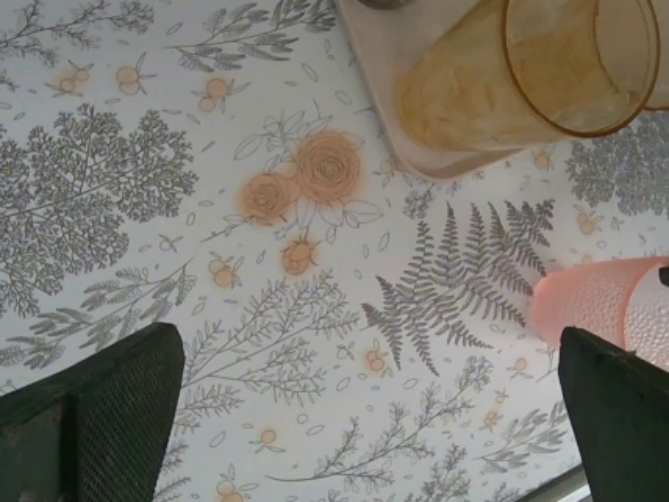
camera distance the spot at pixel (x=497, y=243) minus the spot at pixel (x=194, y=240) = 5.9 centimetres
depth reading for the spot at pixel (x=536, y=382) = 41.9 centimetres
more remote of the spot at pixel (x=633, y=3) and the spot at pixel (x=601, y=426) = the spot at pixel (x=633, y=3)
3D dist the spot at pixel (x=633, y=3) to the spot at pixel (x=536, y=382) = 25.2 centimetres
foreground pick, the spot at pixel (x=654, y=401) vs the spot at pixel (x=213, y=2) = the spot at pixel (x=654, y=401)
